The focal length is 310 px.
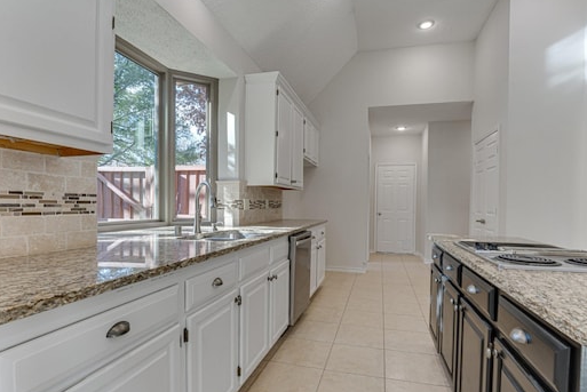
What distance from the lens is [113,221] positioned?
2.17 m

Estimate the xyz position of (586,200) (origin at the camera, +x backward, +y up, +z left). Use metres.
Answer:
(-2.94, -0.05, -2.93)

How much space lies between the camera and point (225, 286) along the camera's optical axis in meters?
1.52

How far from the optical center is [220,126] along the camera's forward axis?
3049mm

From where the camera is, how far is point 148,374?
101 cm

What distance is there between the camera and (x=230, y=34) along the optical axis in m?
2.87

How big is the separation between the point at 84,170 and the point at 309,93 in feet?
12.5

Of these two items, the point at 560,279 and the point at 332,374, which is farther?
the point at 332,374

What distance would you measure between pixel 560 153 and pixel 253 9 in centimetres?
336

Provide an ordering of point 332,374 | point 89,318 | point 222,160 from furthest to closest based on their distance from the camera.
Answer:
point 222,160 → point 332,374 → point 89,318

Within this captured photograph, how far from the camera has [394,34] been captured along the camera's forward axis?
432cm

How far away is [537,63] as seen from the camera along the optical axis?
3210mm

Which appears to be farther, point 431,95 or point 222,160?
point 431,95

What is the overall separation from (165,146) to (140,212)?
575mm

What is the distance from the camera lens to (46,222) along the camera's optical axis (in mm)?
1356

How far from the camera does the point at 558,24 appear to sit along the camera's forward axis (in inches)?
126

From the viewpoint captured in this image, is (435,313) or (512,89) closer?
(435,313)

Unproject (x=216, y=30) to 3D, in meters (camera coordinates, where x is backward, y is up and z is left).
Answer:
(-2.65, 1.37, 0.63)

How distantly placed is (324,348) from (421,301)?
167 centimetres

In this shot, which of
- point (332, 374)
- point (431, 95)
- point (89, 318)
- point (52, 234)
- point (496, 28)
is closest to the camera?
point (89, 318)

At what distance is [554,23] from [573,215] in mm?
2027

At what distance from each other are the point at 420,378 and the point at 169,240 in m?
1.80

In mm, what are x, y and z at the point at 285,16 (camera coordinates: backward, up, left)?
(-3041, 1720, 69)
